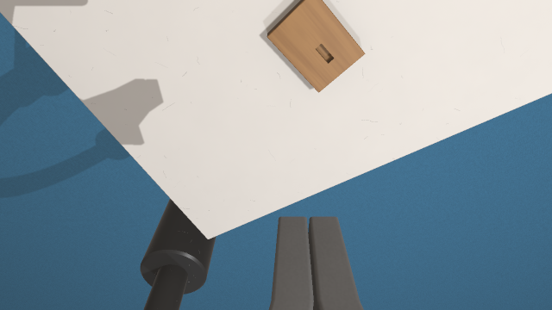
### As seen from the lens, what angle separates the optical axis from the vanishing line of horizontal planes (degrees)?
59 deg

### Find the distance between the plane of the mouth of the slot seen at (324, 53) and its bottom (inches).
0.3 inches

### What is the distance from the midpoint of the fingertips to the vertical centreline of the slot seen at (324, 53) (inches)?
1.2 inches

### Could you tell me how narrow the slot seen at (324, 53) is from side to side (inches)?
0.3 inches

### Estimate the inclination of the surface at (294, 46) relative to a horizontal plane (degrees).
0 deg

